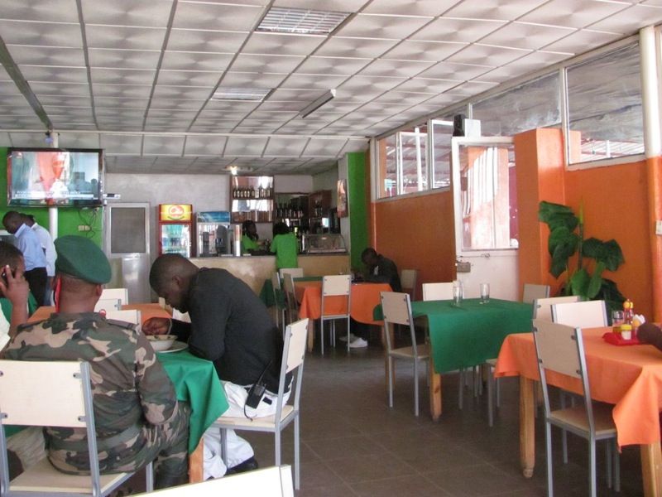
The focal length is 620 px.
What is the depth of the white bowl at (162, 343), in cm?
330.7
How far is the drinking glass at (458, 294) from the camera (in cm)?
524.2
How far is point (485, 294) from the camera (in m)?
5.311
